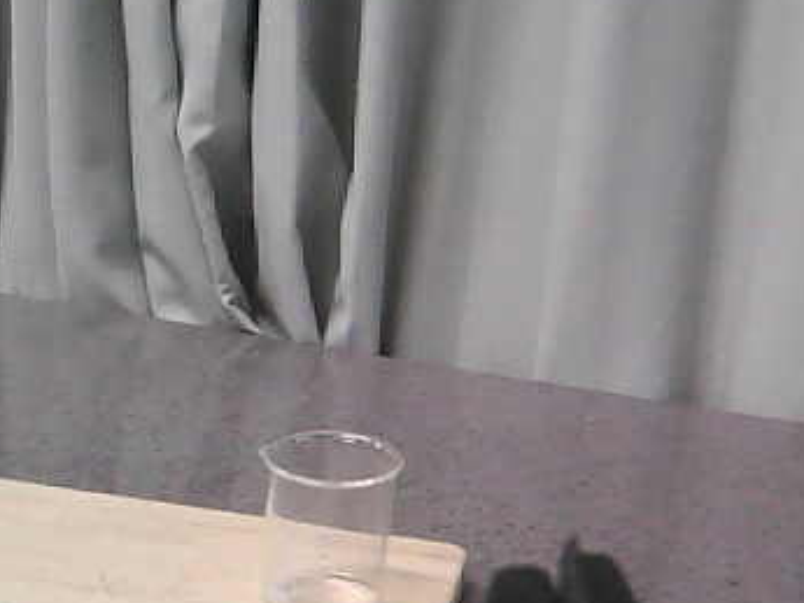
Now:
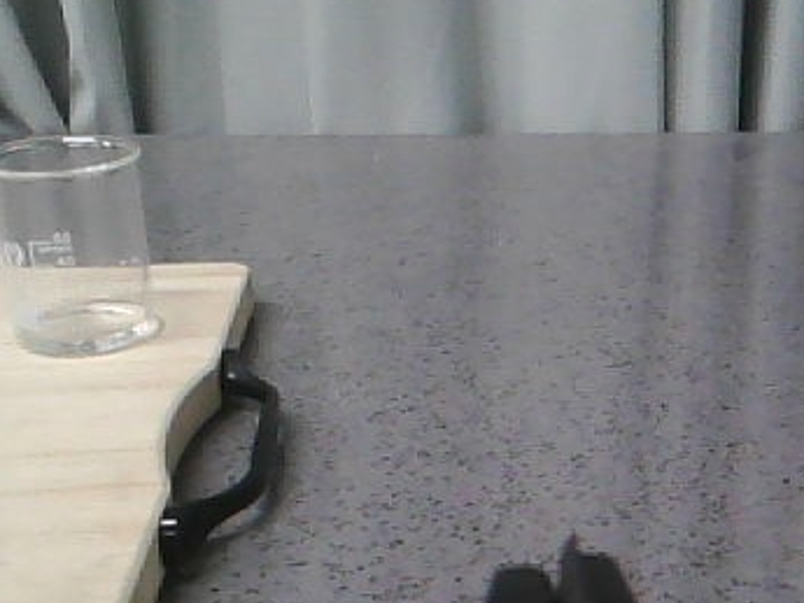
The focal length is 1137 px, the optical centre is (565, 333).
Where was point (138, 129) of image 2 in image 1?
[381, 350]
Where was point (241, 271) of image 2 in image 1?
[459, 555]
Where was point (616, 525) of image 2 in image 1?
out of view
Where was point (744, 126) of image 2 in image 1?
out of view
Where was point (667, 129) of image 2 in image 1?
out of view
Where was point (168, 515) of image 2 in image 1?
out of view
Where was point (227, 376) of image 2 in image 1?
out of view
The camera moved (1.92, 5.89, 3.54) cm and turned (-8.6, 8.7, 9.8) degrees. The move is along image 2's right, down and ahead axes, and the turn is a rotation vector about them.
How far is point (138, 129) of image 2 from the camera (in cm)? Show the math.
In image 1: (381, 350)
Lens distortion: small
Corrected for the turn = (381, 350) rotated by (8.6, -8.7, -9.8) degrees = (187, 224)
Shift in y = 224 - 129 = 95 px
Pixels from centre = 224 - 333 = -109 px
Depth = (focal length * move down - pixels from centre * move ahead) / shift = (1137 * 5.89 - (-109) * 3.54) / 95 = (6696.93 - (-385.86)) / 95 = 7082.79 / 95 = 74.6 cm
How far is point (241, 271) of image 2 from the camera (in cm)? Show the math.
In image 1: (459, 555)
Lens distortion: small
Corrected for the turn = (459, 555) rotated by (8.6, -8.7, -9.8) degrees = (311, 415)
Shift in y = 415 - 271 = 144 px
Pixels from centre = 415 - 333 = 82 px
Depth = (focal length * move down - pixels from centre * move ahead) / shift = (1137 * 5.89 - 82 * 3.54) / 144 = (6696.93 - 290.28) / 144 = 6406.65 / 144 = 44.5 cm
